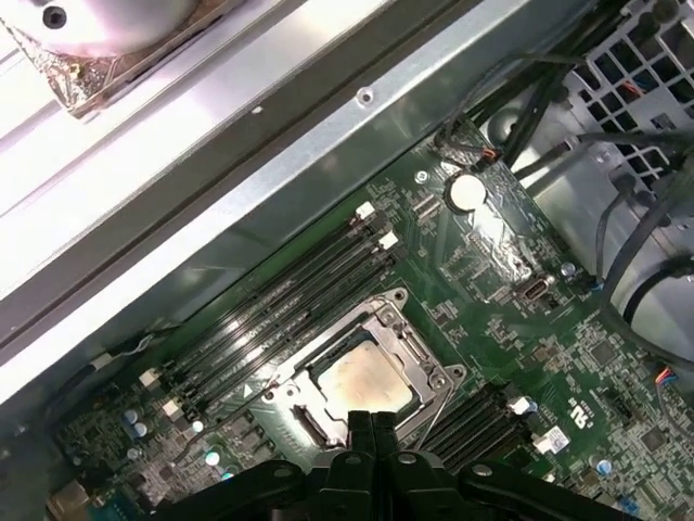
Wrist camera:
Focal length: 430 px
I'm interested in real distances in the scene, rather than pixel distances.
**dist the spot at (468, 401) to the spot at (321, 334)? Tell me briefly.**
About 0.092 metres.

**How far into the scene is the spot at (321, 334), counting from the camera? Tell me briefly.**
Somewhere near 0.245 metres.

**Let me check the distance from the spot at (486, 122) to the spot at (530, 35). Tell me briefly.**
roughly 0.066 metres

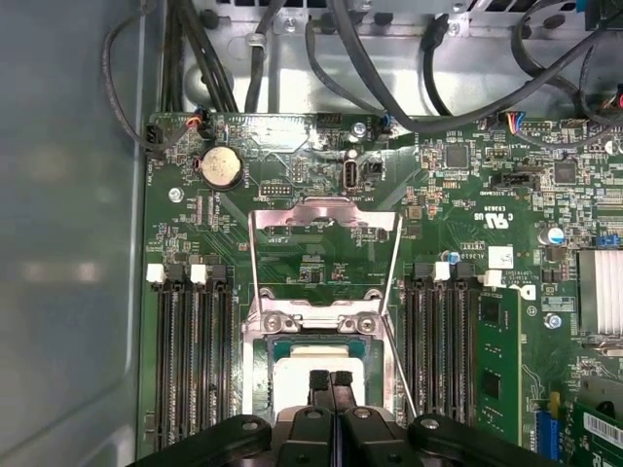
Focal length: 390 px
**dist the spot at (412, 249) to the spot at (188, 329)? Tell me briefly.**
About 0.120 metres.

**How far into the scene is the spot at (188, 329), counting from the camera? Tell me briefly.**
Somewhere near 0.192 metres.

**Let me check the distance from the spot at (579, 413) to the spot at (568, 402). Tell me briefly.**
roughly 0.008 metres

